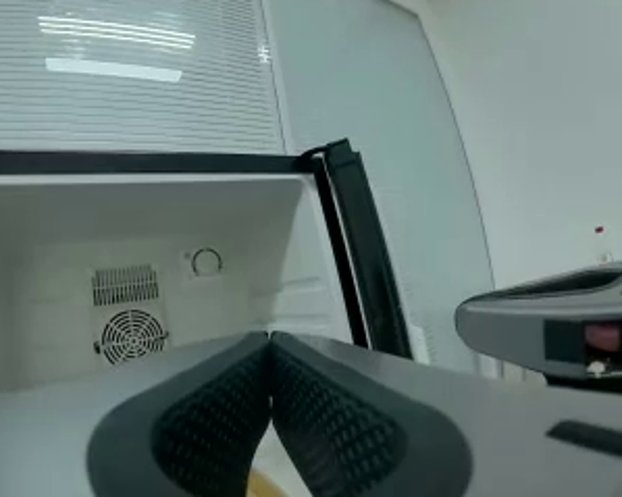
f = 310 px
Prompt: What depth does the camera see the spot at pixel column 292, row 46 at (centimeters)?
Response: About 95.6 cm

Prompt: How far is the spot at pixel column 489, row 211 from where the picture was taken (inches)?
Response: About 62.1 in

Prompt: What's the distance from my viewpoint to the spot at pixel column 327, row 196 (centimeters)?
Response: About 33.8 cm

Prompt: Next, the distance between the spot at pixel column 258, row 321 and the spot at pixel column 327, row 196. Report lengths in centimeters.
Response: About 22.4 cm

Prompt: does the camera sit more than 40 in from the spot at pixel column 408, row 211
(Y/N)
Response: Y

